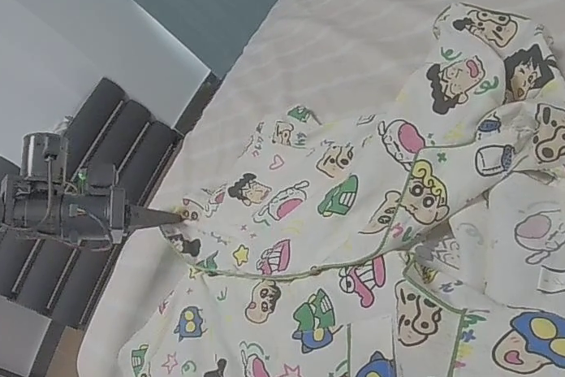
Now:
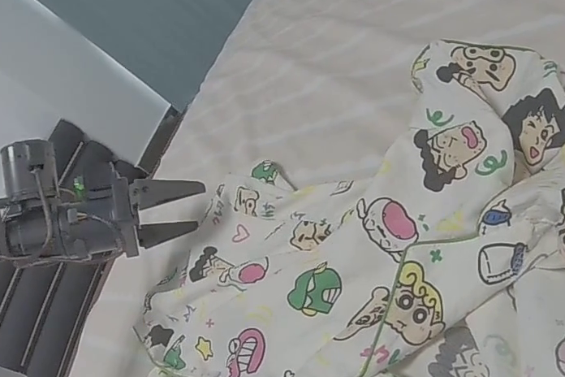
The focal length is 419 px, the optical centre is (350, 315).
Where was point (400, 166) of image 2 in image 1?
[414, 96]
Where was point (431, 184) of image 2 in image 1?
[438, 108]
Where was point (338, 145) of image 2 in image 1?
[365, 95]
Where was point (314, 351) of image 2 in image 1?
[338, 244]
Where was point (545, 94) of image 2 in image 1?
[534, 48]
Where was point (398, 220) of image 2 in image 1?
[411, 138]
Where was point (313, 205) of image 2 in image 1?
[340, 135]
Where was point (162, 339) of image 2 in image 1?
[198, 250]
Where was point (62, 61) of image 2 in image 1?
[107, 22]
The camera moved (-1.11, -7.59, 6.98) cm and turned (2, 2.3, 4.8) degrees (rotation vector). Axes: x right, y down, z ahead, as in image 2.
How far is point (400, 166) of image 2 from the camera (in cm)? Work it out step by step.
Same point in image 1: (414, 96)
Lens distortion: too large to triangulate
Estimated depth ~ 29.2 cm
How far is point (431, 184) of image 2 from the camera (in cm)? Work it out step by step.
Same point in image 1: (438, 108)
Lens distortion: too large to triangulate
Estimated depth ~ 27.5 cm
